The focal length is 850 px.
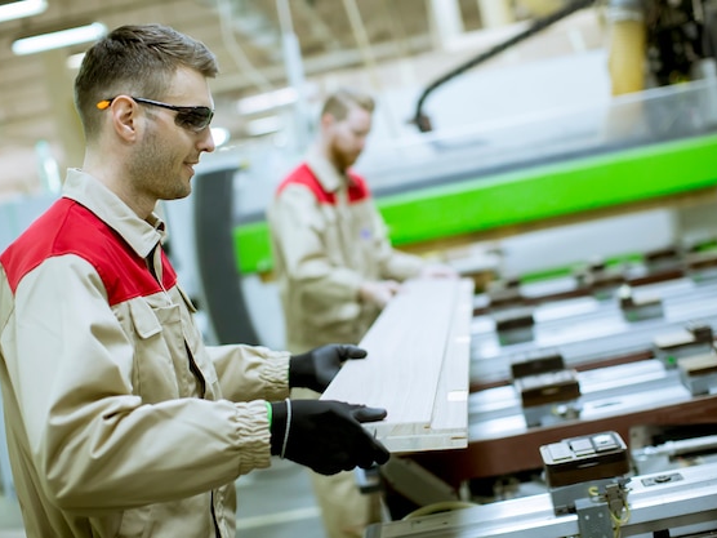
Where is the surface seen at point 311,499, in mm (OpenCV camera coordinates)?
(-223, 1096, 4031)

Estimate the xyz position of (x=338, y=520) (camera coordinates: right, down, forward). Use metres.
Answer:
(-0.06, 0.79, 2.66)

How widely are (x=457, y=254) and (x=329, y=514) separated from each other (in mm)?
1978

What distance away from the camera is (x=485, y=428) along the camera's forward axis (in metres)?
1.84

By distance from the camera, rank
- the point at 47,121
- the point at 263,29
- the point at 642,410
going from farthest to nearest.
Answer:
1. the point at 47,121
2. the point at 263,29
3. the point at 642,410

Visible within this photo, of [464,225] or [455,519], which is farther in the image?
[464,225]

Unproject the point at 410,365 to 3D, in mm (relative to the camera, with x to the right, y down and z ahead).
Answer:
(105, 195, 1709)

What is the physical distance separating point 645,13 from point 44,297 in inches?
118

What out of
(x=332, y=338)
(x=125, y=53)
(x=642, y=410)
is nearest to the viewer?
(x=125, y=53)

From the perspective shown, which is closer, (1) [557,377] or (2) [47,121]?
(1) [557,377]

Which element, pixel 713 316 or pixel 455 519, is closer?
pixel 455 519

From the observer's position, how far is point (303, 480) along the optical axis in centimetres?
438

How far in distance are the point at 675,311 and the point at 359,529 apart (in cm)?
120

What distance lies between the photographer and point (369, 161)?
12.3ft

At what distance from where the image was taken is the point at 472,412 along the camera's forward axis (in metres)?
1.98

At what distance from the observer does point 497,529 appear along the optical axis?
136 cm

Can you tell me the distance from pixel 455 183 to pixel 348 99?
814mm

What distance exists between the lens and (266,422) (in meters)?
1.21

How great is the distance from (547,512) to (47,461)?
783mm

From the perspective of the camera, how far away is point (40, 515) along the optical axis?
1337 millimetres

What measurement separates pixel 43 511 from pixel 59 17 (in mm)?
9572

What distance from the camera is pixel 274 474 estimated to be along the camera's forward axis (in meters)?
4.48

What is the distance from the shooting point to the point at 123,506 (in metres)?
1.13
